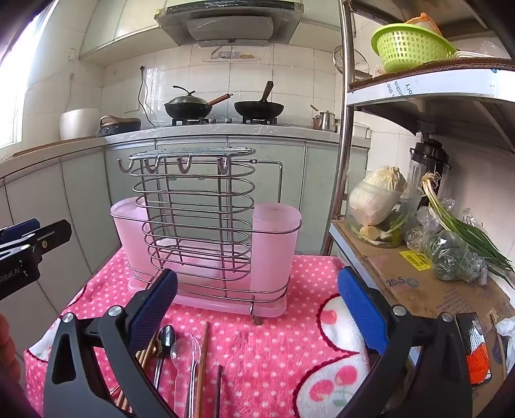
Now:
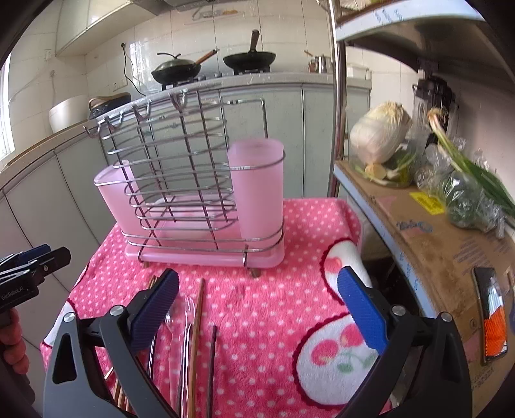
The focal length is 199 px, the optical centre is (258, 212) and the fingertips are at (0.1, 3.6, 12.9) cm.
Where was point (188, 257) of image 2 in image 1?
[194, 300]
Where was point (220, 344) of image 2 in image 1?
[225, 382]
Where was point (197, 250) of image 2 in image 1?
[204, 296]
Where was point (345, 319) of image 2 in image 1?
[340, 362]
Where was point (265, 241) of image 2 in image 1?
[271, 294]
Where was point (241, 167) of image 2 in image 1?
[264, 230]
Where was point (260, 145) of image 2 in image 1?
[277, 209]
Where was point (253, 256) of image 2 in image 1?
[259, 306]
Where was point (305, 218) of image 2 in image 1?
[304, 273]
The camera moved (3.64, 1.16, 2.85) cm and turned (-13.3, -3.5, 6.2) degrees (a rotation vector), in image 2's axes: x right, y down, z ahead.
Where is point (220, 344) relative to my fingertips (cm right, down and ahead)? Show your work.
In image 1: (225, 382)
Lens distortion: too large to triangulate
Depth ≈ 19.2 cm
Right of the camera ≈ -4.4 cm
Down from the camera ≈ 15.6 cm
From the fingertips = (right, down, depth) - fingertips = (-4.4, 15.6, 19.2) - (0.1, 3.6, 12.9) = (-4.5, 12.0, 6.3) cm
Would the fingertips close on that exact spot? no
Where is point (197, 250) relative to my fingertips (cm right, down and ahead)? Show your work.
In image 1: (204, 296)
Lens distortion: small
Corrected for the turn = (204, 296) rotated by (13.3, 3.5, -6.2) degrees = (226, 249)
Shift in x = 226 - 197 = 29 px
Pixels from centre = 226 - 258 = -32 px
Depth = (focal length · move right - pixels from centre · move ahead) / shift = (199 · 3.64 - (-32) · 2.85) / 29 = (724.36 - (-91.2)) / 29 = 815.56 / 29 = 28.1 cm
Right of the camera ≈ -9.1 cm
Down from the camera ≈ 5.8 cm
From the fingertips = (right, down, depth) - fingertips = (-9.1, 5.8, 28.1) - (0.1, 3.6, 12.9) = (-9.2, 2.2, 15.2) cm
Would the fingertips close on that exact spot? no
